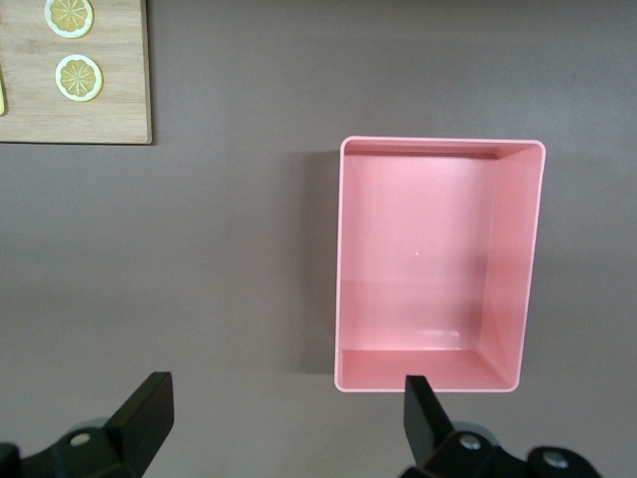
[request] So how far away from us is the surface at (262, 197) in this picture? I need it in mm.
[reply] 562 millimetres.
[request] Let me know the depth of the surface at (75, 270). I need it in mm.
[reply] 576 millimetres.
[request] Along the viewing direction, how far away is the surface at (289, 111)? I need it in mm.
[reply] 542 millimetres.
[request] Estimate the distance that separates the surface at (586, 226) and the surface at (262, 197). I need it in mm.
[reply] 477 millimetres.
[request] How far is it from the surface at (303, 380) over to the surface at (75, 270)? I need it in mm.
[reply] 378 millimetres.
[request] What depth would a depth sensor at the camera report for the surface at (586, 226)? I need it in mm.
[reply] 576 millimetres.
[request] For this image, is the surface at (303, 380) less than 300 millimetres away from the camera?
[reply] No.
